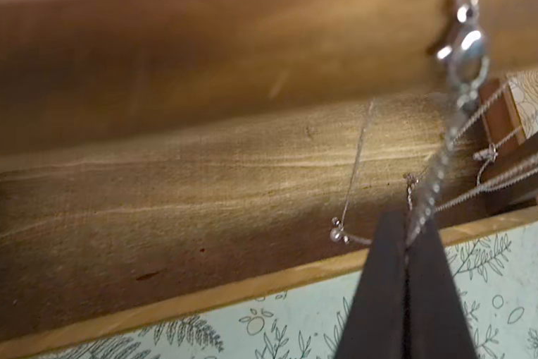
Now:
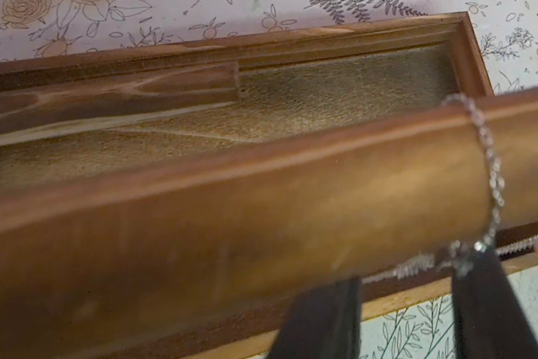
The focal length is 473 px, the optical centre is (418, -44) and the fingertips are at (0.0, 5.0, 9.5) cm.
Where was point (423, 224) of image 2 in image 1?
[376, 54]
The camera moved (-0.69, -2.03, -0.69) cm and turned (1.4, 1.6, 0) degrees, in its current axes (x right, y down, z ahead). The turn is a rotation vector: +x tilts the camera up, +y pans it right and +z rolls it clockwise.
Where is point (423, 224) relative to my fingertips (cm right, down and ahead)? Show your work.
In image 1: (376, 54)
Lens distortion: small
Without the rotation = (376, 54) rotated by (-1.4, -1.6, 0) degrees = (362, 66)
Shift in y = 66 − 224 = -158 px
Pixels from centre = 66 − (-44) = 110 px
Depth = (focal length × move down − pixels from centre × move ahead) / shift = (473 × (-2.03) − 110 × (-0.69)) / (-158) = (-960.19 − (-75.9)) / (-158) = -884.29 / (-158) = 5.6 cm
Right of the camera ≈ 0.1 cm
Down from the camera ≈ 3.0 cm
From the fingertips = (right, down, depth) − fingertips = (0.1, 3.0, 5.6) − (0.0, 5.0, 9.5) = (0.1, -2.0, -3.9) cm
Would the fingertips close on that exact spot? no
